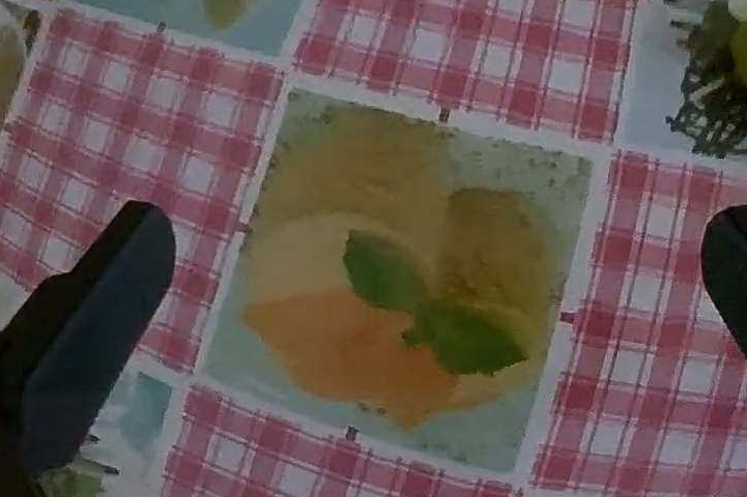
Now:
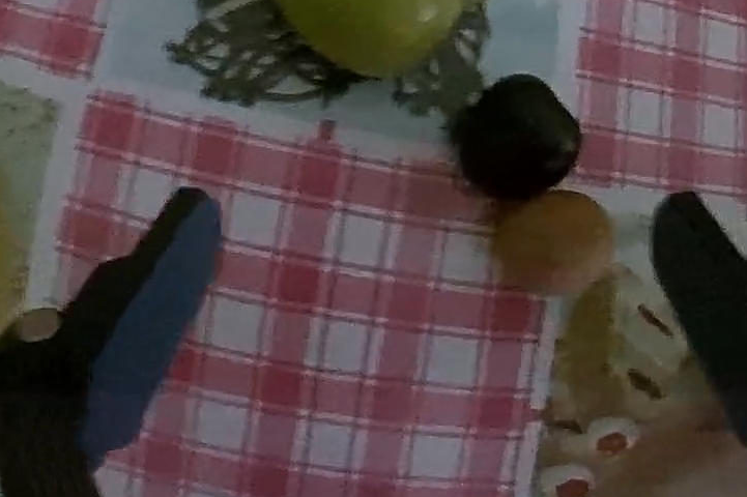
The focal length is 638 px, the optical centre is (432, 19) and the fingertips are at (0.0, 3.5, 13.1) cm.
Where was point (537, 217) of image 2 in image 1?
out of view
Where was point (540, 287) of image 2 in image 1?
out of view
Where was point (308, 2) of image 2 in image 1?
out of view
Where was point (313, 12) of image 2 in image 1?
out of view
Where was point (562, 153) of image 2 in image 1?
out of view
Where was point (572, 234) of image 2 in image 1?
out of view
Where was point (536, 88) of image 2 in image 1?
out of view
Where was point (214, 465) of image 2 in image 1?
[688, 408]
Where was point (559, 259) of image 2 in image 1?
out of view
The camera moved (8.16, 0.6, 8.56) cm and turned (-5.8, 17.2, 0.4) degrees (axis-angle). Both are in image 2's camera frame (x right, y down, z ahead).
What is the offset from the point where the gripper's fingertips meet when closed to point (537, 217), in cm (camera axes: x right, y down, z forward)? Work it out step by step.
Same point in image 1: out of view, so can't triangulate
Estimated depth ≈ 13.3 cm
Right of the camera ≈ 2.3 cm
Down from the camera ≈ 4.3 cm
From the fingertips = (right, down, depth) − fingertips = (2.3, 4.3, 13.3) − (0.0, 3.5, 13.1) = (2.3, 0.8, 0.2) cm
Between the fingers? maybe
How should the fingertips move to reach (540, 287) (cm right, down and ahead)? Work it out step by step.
Same point in image 1: out of view, so can't triangulate
Estimated depth ≈ 12.9 cm
Right of the camera ≈ 2.4 cm
Down from the camera ≈ 5.8 cm
From the fingertips = (right, down, depth) − fingertips = (2.4, 5.8, 12.9) − (0.0, 3.5, 13.1) = (2.4, 2.3, -0.2) cm
Between the fingers? no
